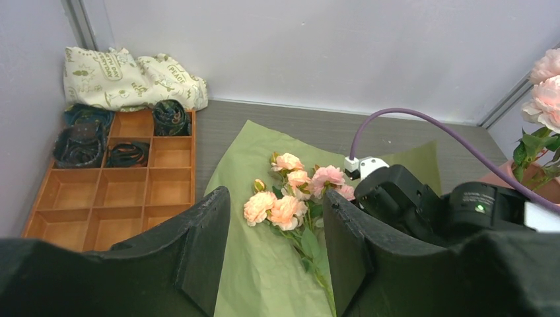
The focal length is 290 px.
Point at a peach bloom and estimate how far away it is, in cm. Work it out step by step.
Pixel: (290, 208)
Edges: (278, 226), (295, 198)
Size in the image = √((295 - 278)² + (226 - 198)²) = 33 px
True size ≈ 6.2 cm
Distance = focal length × true size / size in the image = 290 × 6.2 / 33 = 54.5 cm
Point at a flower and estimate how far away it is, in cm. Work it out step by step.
Pixel: (259, 204)
Edges: (246, 220), (271, 193)
Size in the image = √((271 - 246)² + (220 - 193)²) = 37 px
True size ≈ 7.0 cm
Distance = focal length × true size / size in the image = 290 × 7.0 / 37 = 54.9 cm
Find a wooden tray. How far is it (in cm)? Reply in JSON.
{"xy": [100, 205], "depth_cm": 52.2}
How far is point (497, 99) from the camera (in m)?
0.900
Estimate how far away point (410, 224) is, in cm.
33.3
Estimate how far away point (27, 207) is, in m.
0.498
